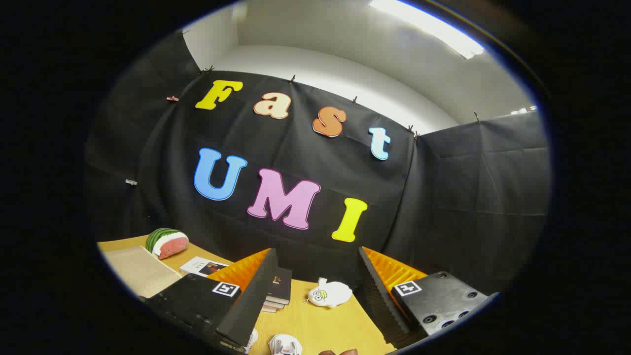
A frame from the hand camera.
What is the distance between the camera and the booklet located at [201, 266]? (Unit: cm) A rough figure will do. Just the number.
45
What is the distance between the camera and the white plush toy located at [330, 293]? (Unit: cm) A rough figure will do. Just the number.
50
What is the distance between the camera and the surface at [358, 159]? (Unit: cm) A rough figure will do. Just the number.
101
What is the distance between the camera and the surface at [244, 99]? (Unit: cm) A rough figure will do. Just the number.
86
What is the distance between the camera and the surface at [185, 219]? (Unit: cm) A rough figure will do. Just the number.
69
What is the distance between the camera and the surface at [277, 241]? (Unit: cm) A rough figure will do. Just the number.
82
